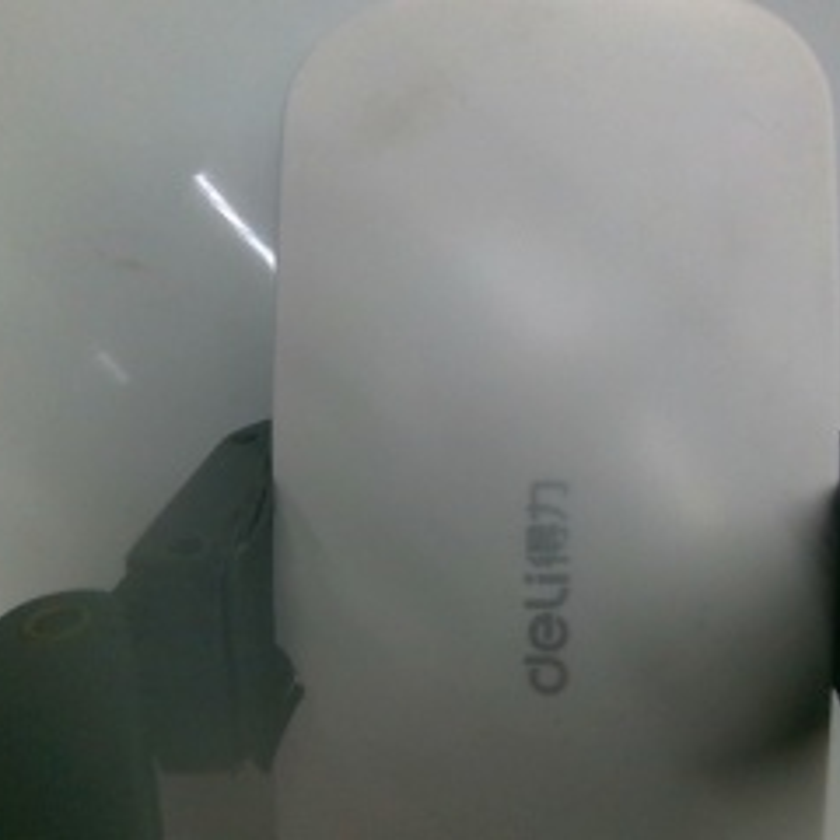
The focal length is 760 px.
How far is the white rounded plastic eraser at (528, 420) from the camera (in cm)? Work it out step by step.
Actual size ≈ 5.6 cm
Edge pixels: (278, 420), (838, 420)
Size in the image = 838 - 278 = 560 px
Distance from the camera = focal length * actual size / size in the image = 760 * 5.6 / 560 = 7.6 cm
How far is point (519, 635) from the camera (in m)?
0.074
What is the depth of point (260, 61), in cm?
10.8
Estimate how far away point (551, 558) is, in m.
0.074
